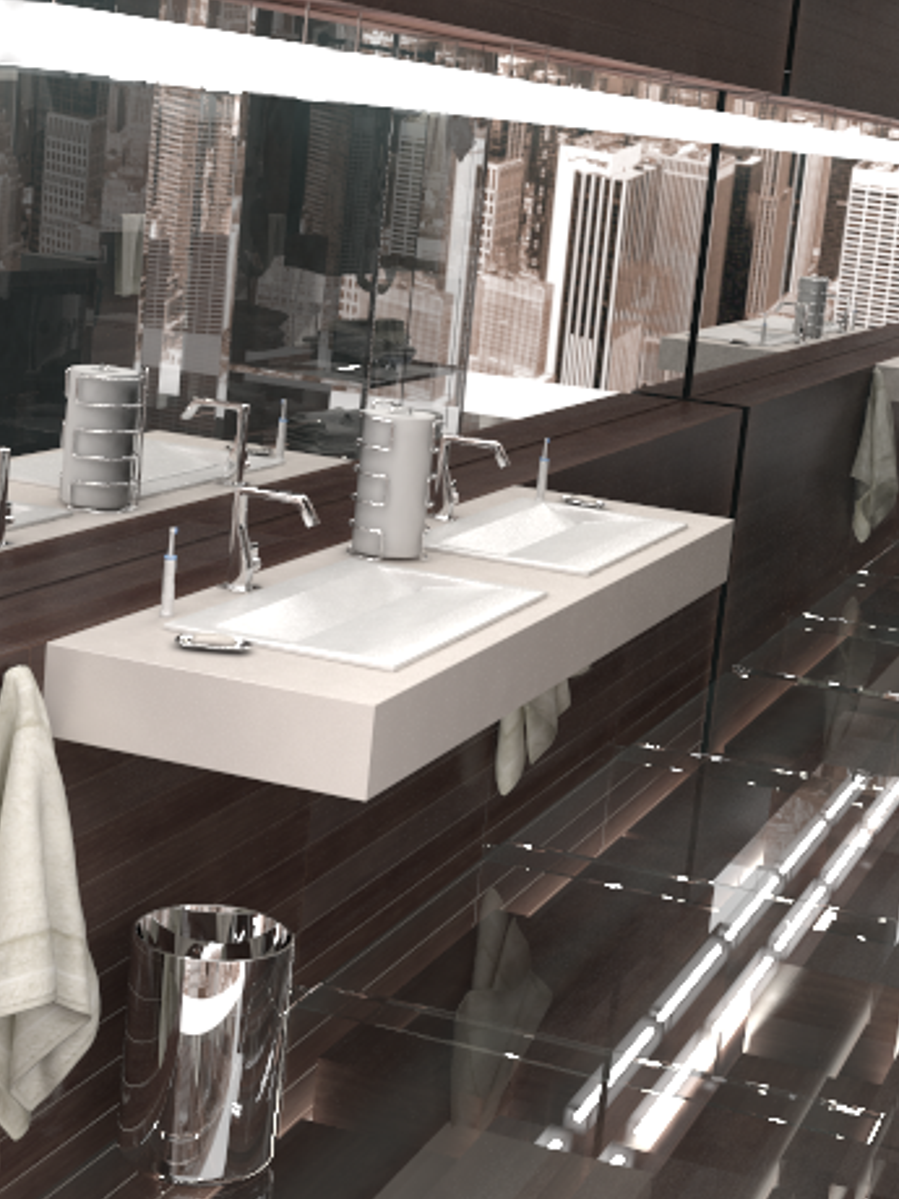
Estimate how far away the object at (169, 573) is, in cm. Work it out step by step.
Opposite edges: (172, 528), (166, 619)
Physical size ~ 13.4 cm
Size in pixels = sqrt((172 - 166)**2 + (619 - 528)**2) = 91 px
Focal length ~ 2310 px
Distance from the camera = focal length * physical size / size in pixels = 2310 * 13.4 / 91 = 340.2 cm
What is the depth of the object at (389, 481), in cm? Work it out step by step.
Opposite edges: (402, 405), (384, 558)
Physical size ~ 26.8 cm
Size in pixels = sqrt((402 - 384)**2 + (558 - 405)**2) = 154 px
Distance from the camera = focal length * physical size / size in pixels = 2310 * 26.8 / 154 = 402.0 cm
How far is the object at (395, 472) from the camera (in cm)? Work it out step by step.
Opposite edges: (404, 404), (388, 559)
Physical size ~ 27.2 cm
Size in pixels = sqrt((404 - 388)**2 + (559 - 404)**2) = 156 px
Distance from the camera = focal length * physical size / size in pixels = 2310 * 27.2 / 156 = 402.8 cm
